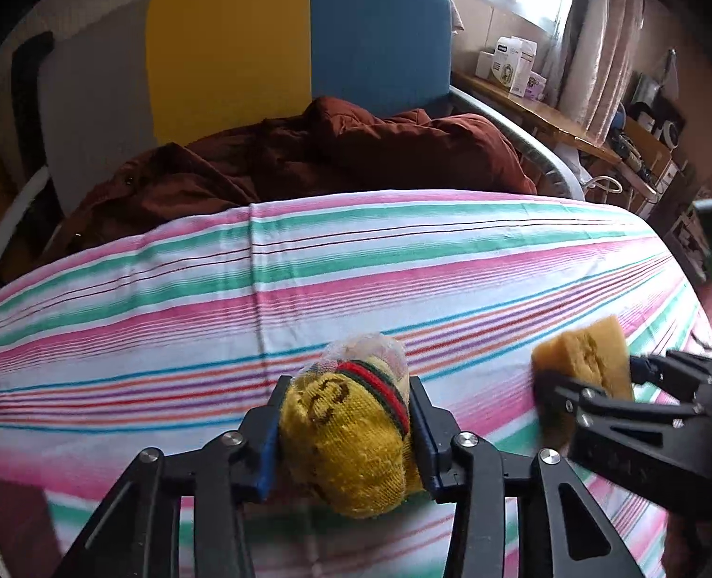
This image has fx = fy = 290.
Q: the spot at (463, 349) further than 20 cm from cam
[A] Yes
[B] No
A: B
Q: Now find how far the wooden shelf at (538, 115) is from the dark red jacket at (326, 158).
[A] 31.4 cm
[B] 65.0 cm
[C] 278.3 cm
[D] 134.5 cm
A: B
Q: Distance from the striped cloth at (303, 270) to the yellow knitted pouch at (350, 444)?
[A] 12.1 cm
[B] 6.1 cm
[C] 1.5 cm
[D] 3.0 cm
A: A
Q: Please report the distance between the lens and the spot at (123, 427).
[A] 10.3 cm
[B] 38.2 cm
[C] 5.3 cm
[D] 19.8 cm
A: A
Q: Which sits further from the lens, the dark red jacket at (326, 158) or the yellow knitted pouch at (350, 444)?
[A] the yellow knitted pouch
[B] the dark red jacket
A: B
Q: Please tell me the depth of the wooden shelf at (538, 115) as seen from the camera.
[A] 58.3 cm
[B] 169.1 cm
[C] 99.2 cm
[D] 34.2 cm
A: A
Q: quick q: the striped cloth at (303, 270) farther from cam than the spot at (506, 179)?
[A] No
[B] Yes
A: A
